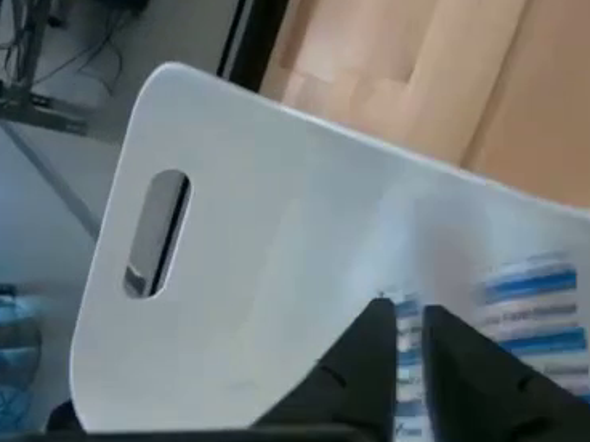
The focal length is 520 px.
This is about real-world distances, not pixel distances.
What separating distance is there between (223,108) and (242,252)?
68 mm

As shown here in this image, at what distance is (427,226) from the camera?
0.189 metres

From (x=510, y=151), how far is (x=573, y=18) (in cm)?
4.7

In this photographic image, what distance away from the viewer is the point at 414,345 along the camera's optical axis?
18.6 centimetres

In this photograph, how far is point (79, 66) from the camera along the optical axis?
284.1 cm

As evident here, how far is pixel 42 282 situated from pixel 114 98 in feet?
3.674

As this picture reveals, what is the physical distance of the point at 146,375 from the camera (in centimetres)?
22.9

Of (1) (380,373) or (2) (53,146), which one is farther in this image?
(2) (53,146)

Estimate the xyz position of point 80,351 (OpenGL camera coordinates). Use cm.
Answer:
(-8.4, -5.2, -21.6)

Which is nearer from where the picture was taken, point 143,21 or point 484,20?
point 484,20

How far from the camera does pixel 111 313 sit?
21.9 centimetres

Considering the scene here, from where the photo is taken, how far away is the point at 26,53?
2.630 m

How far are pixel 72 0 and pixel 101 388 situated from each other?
10.448 ft

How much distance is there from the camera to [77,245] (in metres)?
2.670

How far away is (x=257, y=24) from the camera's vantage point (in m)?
0.273

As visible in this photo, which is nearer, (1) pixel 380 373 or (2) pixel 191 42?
(1) pixel 380 373

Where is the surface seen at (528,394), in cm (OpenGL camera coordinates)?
(3.0, -2.3, -6.4)
